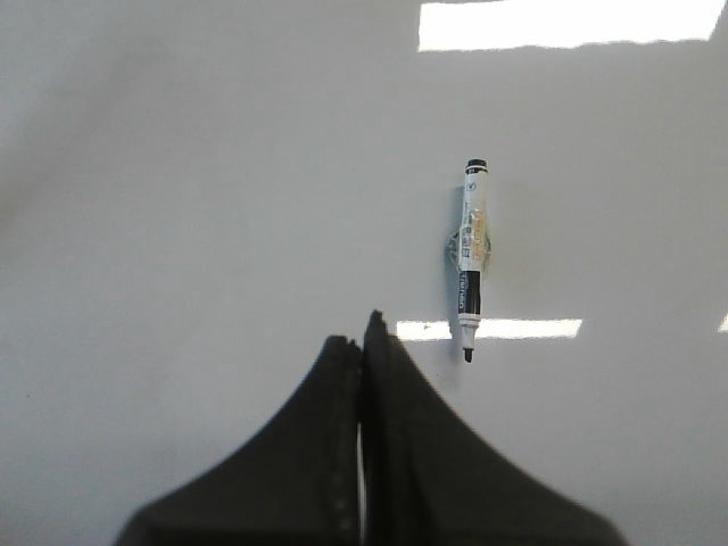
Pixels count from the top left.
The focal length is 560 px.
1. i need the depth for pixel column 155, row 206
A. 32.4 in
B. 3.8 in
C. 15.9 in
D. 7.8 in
C. 15.9 in
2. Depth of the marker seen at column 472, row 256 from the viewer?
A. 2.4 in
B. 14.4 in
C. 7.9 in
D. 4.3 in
B. 14.4 in
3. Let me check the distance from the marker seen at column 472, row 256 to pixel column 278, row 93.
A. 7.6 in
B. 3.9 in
A. 7.6 in
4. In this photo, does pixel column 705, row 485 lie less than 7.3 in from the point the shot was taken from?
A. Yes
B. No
B. No
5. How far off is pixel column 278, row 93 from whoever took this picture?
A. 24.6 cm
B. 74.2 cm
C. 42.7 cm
C. 42.7 cm
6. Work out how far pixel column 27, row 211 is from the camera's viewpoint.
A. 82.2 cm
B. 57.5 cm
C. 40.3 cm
C. 40.3 cm
